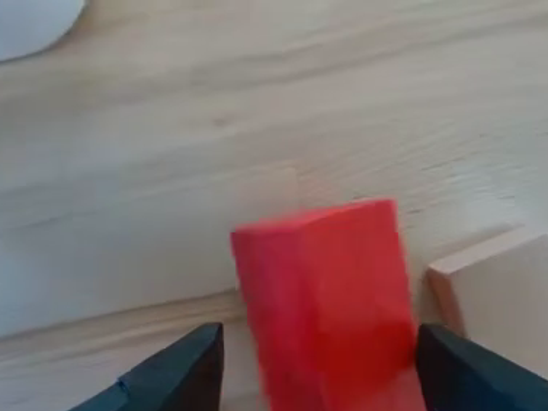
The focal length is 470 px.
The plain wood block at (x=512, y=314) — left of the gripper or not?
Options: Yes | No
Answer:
No
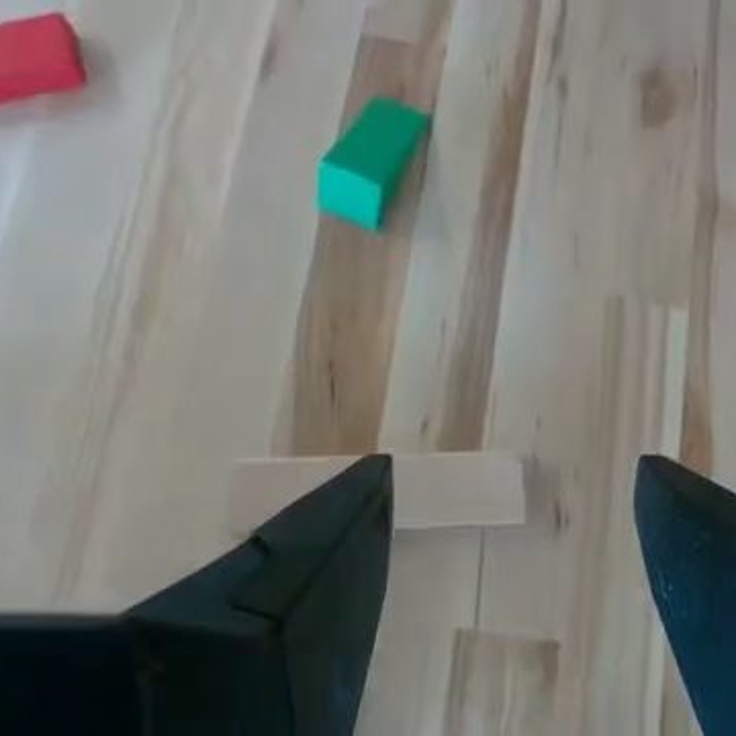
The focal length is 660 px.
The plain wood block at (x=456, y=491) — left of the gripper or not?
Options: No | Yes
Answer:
Yes
